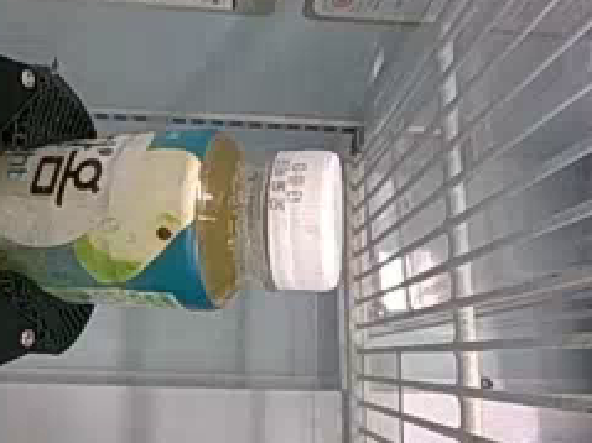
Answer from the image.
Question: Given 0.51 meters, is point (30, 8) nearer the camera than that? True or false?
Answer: True.

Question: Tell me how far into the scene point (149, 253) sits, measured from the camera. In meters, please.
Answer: Approximately 0.132 meters.

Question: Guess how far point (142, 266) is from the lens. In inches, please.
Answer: Approximately 5.2 inches.

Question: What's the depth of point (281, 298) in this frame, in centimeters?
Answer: Approximately 40.9 centimeters.

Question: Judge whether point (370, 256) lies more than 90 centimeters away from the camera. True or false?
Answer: False.

